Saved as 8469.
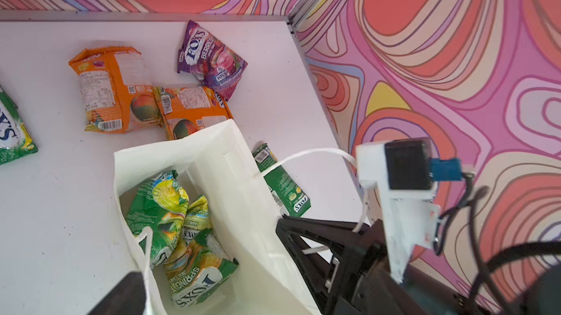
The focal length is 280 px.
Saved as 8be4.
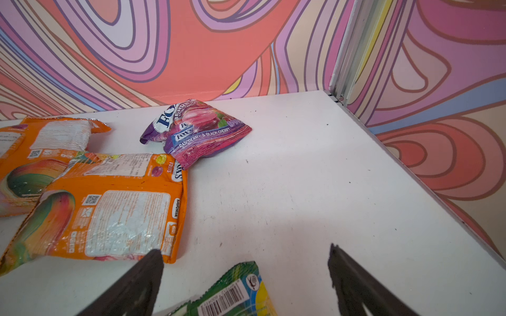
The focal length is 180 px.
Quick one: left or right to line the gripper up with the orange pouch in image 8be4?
Left
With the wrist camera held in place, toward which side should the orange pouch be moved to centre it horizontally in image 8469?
Right
